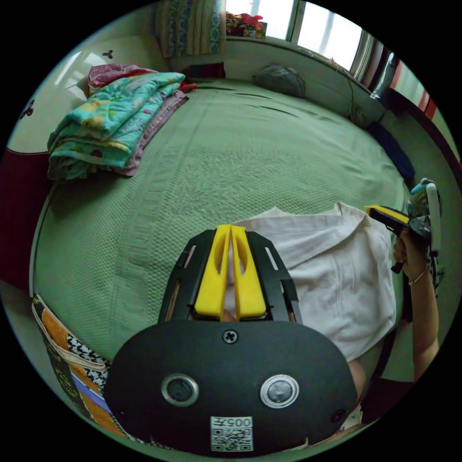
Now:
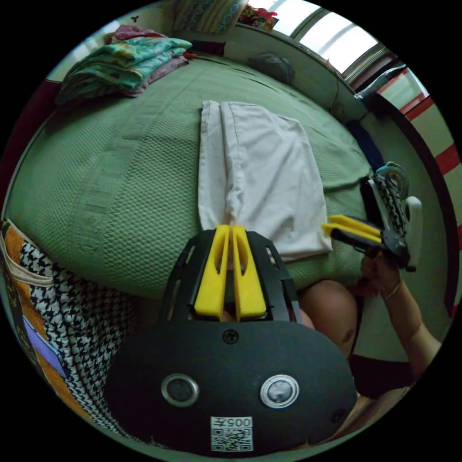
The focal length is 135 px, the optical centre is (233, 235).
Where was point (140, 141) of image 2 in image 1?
[148, 269]
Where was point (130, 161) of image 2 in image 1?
[146, 297]
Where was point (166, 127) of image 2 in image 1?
[170, 246]
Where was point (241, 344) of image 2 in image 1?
on the gripper
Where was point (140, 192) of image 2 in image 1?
hidden
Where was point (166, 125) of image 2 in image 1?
[170, 243]
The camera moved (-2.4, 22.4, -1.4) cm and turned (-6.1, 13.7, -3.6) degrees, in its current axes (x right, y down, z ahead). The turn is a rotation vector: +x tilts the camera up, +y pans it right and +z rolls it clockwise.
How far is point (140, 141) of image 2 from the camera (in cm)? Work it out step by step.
In image 1: (148, 269)
Lens distortion: too large to triangulate
Depth by eye ~ 19.7 cm
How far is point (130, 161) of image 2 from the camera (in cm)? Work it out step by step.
In image 1: (146, 297)
Lens distortion: too large to triangulate
Depth by eye ~ 18.8 cm
